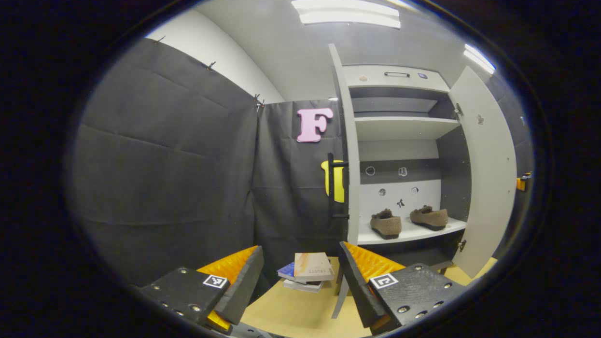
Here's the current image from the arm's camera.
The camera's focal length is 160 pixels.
How far apart, point to point, are the shoe cabinet at pixel 398,152 and pixel 165,165? No need to be exact. About 1180 millimetres, straight-line.
Is pixel 353,179 or the shoe cabinet at pixel 398,152 the nearer one? I'd say pixel 353,179.
how much behind pixel 336,146 is pixel 241,78
No need to be exact. Estimated 422 millimetres.
Let me know the depth of pixel 165,165. No need to be exact. 548 millimetres or so.
How far from the camera would you say pixel 297,71 is? No need to be exact. Around 2083 millimetres.
For this image, determine the depth of pixel 268,189. No need to be exact. 1114 millimetres or so.
What distance separates pixel 353,179 from pixel 235,132? No need to be exact. Just about 1042 millimetres.
distance from camera to pixel 235,132? No need to be exact. Around 1037 millimetres.
